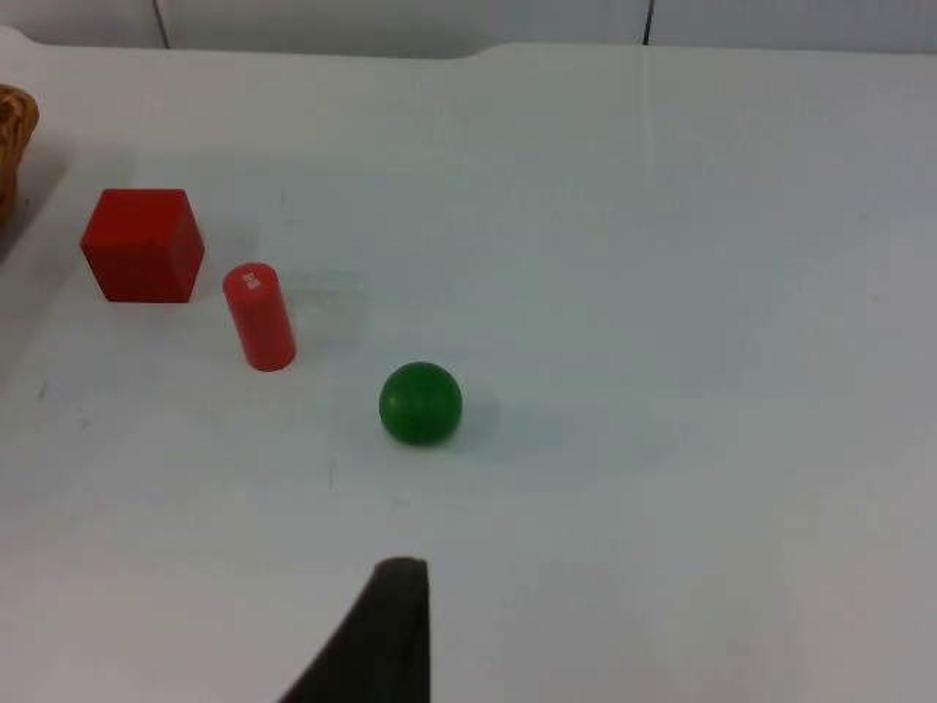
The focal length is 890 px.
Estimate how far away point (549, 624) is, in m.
0.410
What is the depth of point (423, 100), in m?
0.691
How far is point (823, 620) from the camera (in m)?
0.410
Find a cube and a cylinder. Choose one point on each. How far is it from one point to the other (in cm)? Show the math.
Cube: pixel (141, 243), depth ~ 51.0 cm
Cylinder: pixel (259, 314), depth ~ 47.5 cm
Difference across the image ~ 8.6 cm
Depth difference = 51.0 - 47.5 = 3.5 cm
Total distance = sqrt(difference across the image**2 + depth difference**2) = sqrt(8.6**2 + 3.5**2) = 9.3 cm
